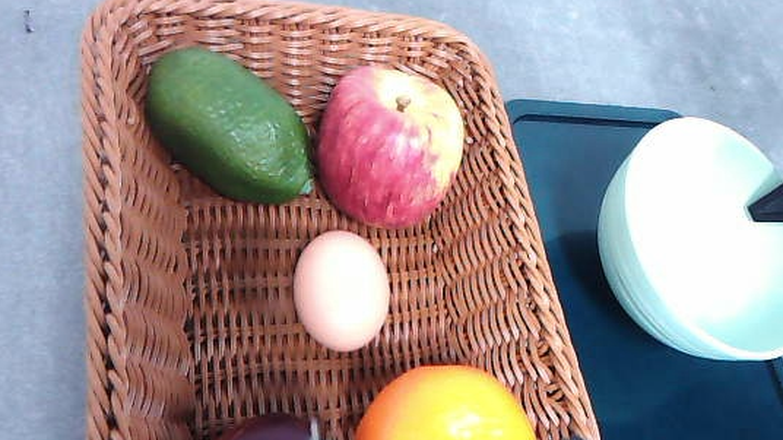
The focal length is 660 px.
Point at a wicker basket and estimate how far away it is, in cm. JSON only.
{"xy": [105, 315], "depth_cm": 24.5}
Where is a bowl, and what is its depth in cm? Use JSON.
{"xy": [703, 250], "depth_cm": 41.2}
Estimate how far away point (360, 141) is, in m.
0.301
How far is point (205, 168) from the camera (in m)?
0.312
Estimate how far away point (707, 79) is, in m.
0.526
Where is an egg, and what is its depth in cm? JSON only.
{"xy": [342, 290], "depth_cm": 29.6}
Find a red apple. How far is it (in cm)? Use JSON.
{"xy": [392, 145], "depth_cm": 30.0}
